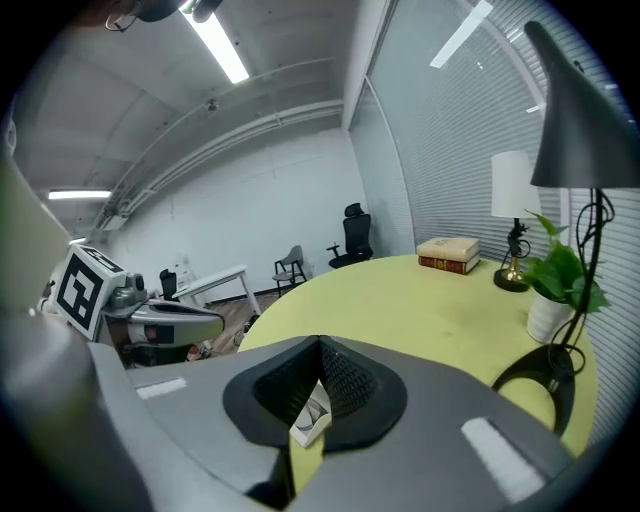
* **the surface at (255, 200) camera distance:** 245 centimeters.
* **the surface at (260, 299) camera distance:** 259 centimeters.
* **the surface at (316, 162) camera distance:** 229 centimeters.
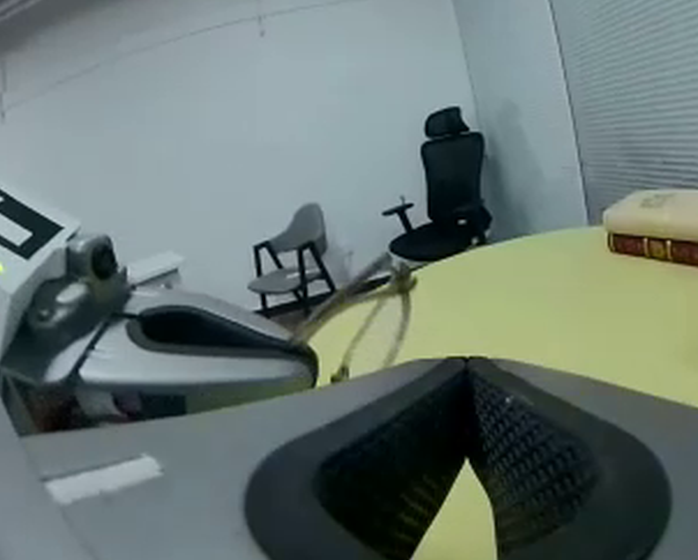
* **the surface at (632, 70) camera distance:** 65 centimeters.
* **the surface at (581, 128) camera distance:** 101 centimeters.
* **the surface at (428, 12) camera distance:** 196 centimeters.
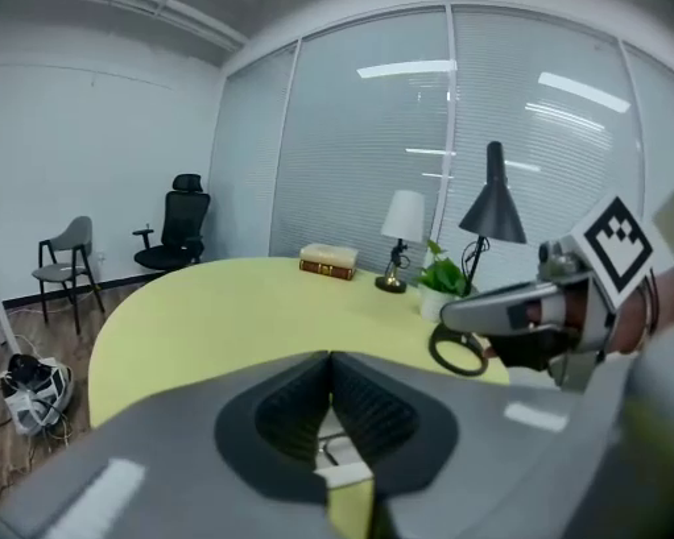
* **the surface at (413, 348) camera distance:** 43 centimeters.
* **the surface at (369, 339) camera distance:** 44 centimeters.
* **the surface at (249, 124) camera distance:** 137 centimeters.
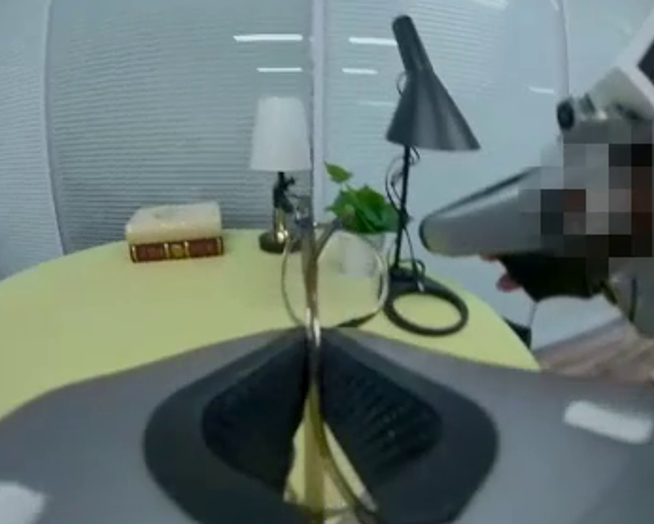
* **the surface at (67, 356) camera distance:** 31 centimeters.
* **the surface at (144, 350) camera distance:** 36 centimeters.
* **the surface at (233, 330) camera distance:** 43 centimeters.
